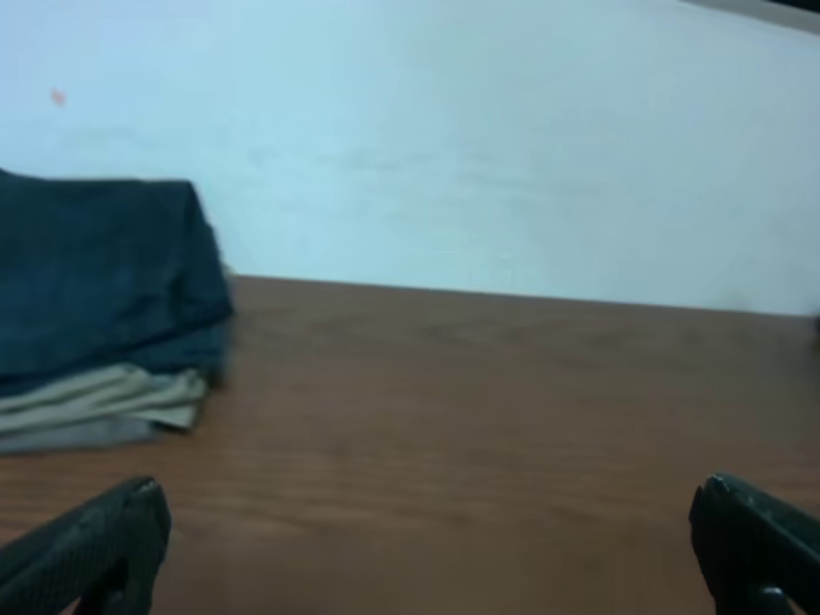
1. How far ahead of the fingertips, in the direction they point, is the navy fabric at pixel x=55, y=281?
29.9 cm or so.
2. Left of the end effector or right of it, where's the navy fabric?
I'd say left.
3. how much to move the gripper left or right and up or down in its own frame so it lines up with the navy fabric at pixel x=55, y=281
The gripper should go 27.6 cm to the left and 8.7 cm down.
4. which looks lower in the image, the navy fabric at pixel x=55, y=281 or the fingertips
The fingertips are lower in the image.
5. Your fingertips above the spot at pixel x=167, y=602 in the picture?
Yes.
